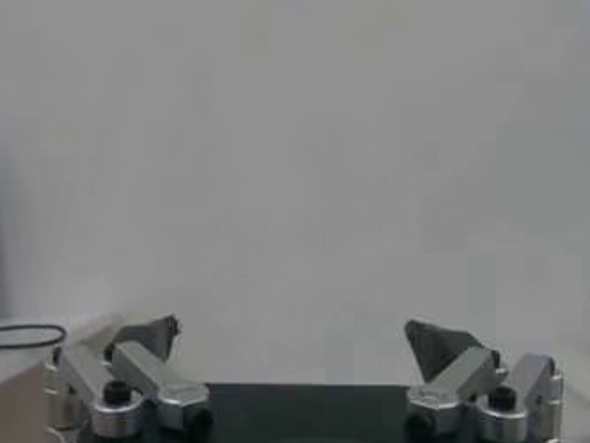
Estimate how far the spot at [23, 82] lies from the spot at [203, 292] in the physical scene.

37.7 centimetres

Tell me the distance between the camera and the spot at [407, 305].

About 68.5 centimetres from the camera.

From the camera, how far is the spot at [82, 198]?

Depth: 75.6 centimetres.

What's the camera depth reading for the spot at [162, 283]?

It's roughly 73.8 centimetres from the lens.

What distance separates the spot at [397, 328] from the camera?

It's about 68.9 centimetres away.

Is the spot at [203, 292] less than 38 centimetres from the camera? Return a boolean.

False

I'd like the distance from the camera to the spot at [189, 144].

Roughly 72.7 centimetres.

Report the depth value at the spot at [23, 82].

Around 76.8 centimetres.

